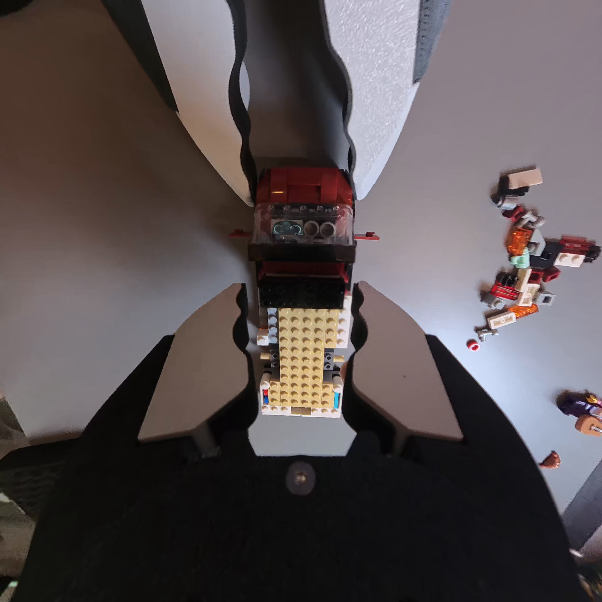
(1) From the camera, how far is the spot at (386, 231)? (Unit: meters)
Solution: 0.165 m
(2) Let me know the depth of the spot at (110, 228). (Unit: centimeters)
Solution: 17.2 cm
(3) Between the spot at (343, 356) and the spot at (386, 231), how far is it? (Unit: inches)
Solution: 3.7 in
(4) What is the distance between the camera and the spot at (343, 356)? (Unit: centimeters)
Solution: 19.3 cm
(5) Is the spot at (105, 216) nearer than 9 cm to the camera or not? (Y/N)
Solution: N
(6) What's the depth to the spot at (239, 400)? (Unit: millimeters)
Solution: 69 mm
